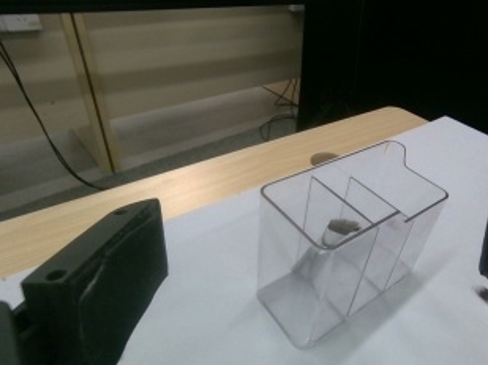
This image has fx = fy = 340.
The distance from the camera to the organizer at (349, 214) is 8 inches.
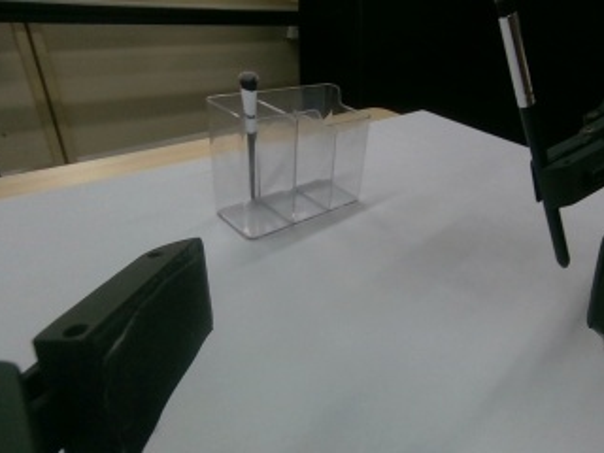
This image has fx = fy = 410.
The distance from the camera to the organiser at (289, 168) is 13 inches.
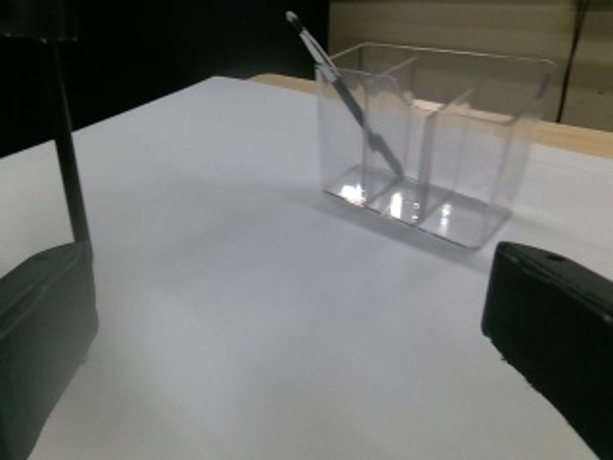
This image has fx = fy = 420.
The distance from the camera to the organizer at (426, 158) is 10 inches.
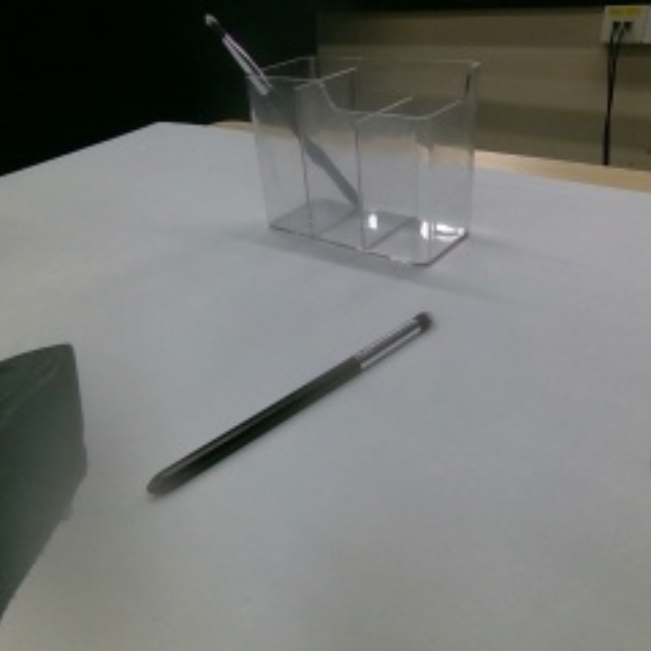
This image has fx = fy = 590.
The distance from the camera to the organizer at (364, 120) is 12 inches.
